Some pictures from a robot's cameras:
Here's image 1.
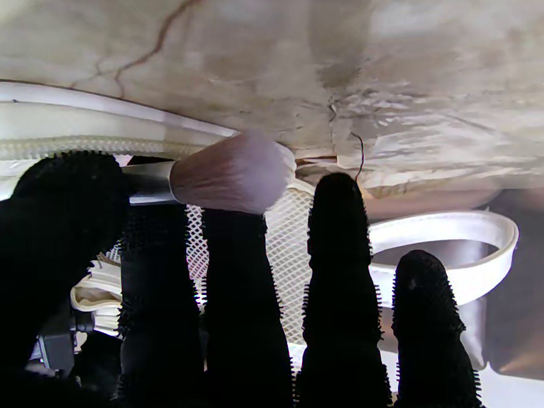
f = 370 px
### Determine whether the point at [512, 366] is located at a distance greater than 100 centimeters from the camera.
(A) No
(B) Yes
A

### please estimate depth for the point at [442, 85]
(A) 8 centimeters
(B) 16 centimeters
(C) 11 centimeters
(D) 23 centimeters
A

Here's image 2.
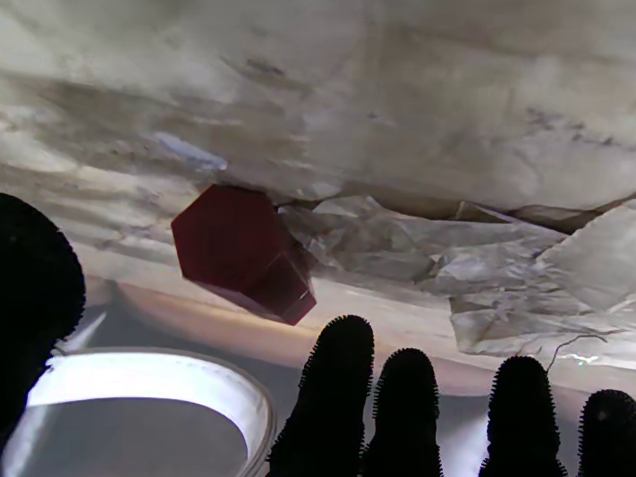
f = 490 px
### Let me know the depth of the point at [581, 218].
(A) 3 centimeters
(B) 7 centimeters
B

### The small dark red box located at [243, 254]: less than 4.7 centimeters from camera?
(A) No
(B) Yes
A

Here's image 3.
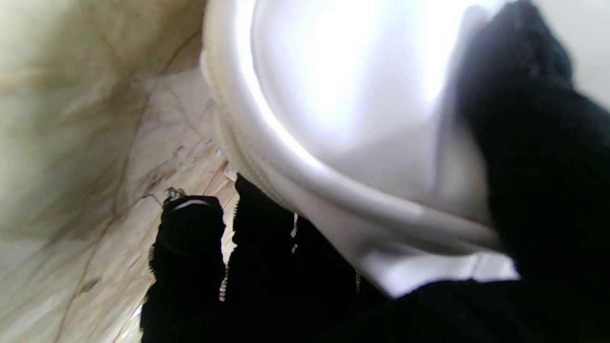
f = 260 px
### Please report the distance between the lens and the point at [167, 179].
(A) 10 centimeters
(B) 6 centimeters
A

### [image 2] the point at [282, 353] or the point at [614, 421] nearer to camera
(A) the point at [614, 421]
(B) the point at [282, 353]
A

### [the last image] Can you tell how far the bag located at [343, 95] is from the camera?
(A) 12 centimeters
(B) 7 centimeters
B

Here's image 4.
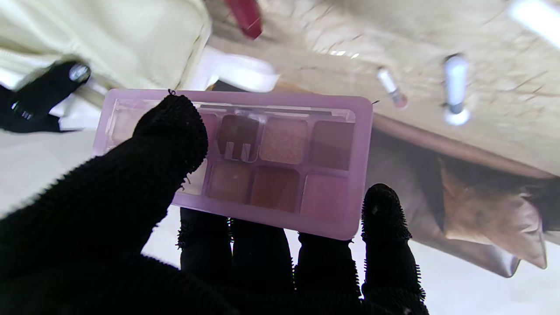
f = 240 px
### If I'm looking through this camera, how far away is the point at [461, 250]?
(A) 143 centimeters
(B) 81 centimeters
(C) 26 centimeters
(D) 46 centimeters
D

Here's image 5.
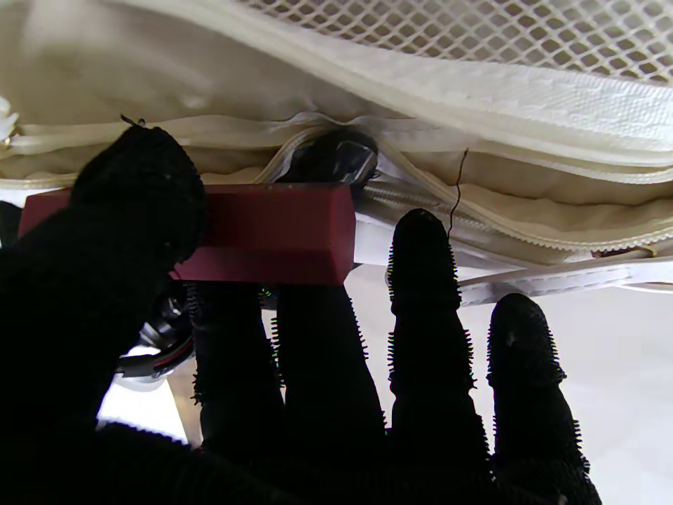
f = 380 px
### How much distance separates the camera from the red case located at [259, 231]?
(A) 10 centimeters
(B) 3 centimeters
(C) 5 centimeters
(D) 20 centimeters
A

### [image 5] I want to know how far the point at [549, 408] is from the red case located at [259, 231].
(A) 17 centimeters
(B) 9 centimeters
B

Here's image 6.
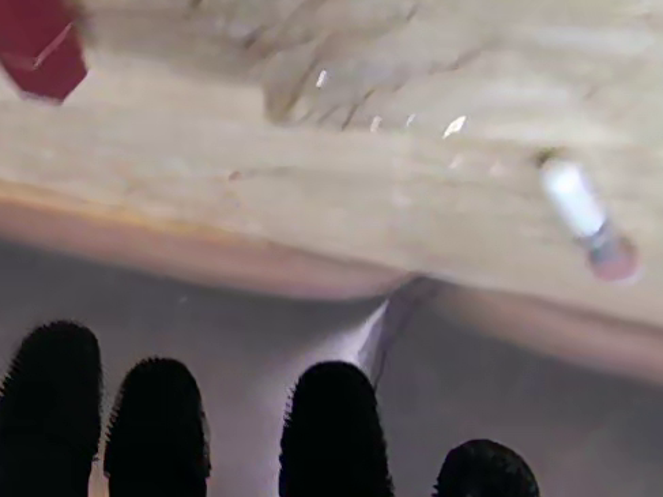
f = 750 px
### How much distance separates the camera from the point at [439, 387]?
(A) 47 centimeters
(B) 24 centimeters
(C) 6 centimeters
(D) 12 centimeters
A

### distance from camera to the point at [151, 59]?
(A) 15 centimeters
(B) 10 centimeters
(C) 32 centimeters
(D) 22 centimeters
D

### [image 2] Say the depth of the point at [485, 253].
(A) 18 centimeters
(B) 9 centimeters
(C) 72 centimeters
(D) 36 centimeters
B

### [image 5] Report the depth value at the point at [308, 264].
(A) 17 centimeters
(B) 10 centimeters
B

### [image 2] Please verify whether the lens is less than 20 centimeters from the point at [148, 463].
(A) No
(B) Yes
A

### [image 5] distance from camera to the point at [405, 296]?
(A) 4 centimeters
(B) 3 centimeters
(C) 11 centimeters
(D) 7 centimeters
C

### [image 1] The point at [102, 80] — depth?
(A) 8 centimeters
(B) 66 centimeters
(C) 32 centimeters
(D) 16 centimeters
A

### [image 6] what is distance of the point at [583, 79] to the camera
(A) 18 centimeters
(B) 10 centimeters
A

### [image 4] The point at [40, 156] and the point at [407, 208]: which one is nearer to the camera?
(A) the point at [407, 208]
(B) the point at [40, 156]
A

